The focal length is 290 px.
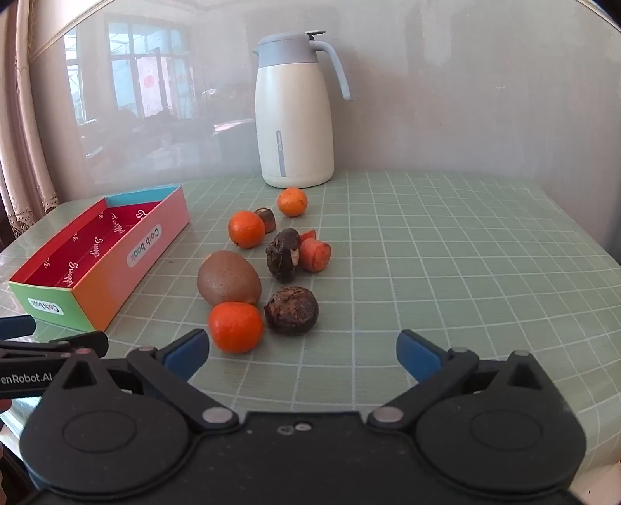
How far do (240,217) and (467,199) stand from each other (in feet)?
1.153

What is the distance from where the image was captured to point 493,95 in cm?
41.8

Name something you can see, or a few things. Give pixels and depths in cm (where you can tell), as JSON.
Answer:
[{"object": "tangerine", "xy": [235, 327], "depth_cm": 19.0}, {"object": "white jug", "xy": [294, 124], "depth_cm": 41.3}, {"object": "window", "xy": [128, 65]}, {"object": "plain pale wall", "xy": [465, 97], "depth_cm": 43.6}, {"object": "round table", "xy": [465, 272], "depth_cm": 26.1}]

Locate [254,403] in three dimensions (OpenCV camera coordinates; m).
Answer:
(-0.031, 0.089, 0.169)

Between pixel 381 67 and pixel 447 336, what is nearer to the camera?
pixel 447 336

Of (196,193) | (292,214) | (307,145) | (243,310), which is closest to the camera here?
(243,310)

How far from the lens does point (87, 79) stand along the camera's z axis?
48.4cm

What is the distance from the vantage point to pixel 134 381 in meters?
0.072

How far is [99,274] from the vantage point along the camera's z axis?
0.224 metres

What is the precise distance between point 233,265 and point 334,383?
120mm

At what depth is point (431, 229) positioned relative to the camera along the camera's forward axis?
334 mm

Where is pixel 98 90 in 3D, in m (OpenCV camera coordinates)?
(-0.529, -0.447, 0.503)

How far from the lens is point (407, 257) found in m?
0.292

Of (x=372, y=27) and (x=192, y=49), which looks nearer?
(x=372, y=27)

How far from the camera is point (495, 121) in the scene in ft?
1.468

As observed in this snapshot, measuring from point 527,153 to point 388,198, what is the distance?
0.399 meters

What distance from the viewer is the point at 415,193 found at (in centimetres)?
42.7

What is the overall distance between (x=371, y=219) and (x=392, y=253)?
0.080 meters
